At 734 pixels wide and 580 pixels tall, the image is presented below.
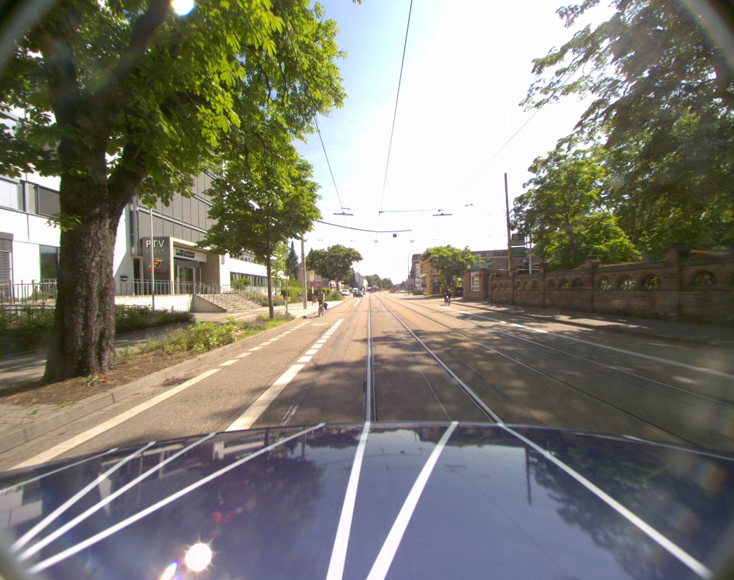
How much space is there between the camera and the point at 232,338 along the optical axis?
26.6 feet

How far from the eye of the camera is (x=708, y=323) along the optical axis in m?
8.38

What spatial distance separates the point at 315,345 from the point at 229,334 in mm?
2483

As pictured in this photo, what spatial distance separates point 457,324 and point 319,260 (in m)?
33.7

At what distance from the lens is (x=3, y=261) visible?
11836mm

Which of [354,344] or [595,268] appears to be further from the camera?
[595,268]

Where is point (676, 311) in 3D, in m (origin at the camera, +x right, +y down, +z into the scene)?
(10.96, 0.68, 9.16)

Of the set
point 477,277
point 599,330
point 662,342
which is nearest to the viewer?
point 662,342

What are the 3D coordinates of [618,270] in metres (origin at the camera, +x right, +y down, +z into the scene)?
(11.12, -0.97, 11.44)

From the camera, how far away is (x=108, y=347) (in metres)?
4.64

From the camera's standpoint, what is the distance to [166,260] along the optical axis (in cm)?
1850

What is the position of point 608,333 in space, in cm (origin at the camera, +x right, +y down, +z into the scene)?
(849, 142, 912)

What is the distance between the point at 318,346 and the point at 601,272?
1368 cm

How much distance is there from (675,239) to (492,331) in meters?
25.7

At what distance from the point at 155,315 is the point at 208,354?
6968 mm

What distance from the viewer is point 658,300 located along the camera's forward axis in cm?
983

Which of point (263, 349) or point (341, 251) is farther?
point (341, 251)

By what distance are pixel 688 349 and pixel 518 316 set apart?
792 centimetres

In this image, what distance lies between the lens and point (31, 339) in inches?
268

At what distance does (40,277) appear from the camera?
13.3 meters

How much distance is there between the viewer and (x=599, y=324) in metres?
10.5

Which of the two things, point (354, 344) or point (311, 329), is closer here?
point (354, 344)

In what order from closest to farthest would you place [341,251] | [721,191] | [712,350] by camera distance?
1. [712,350]
2. [721,191]
3. [341,251]
